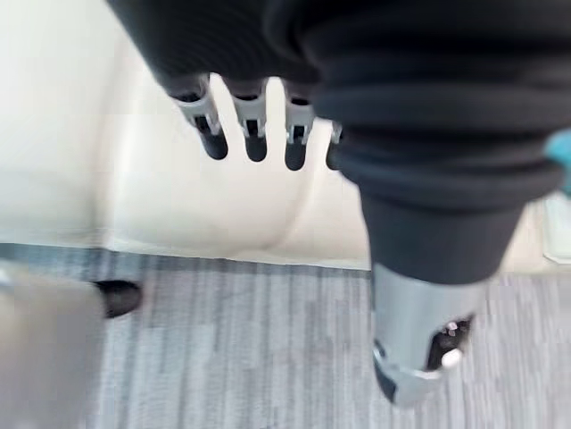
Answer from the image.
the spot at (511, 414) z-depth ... 1176 mm
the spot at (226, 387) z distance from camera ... 590 mm
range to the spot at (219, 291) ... 615 mm
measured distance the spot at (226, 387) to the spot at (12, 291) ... 504 mm
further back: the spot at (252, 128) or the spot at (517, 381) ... the spot at (517, 381)
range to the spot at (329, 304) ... 768 mm
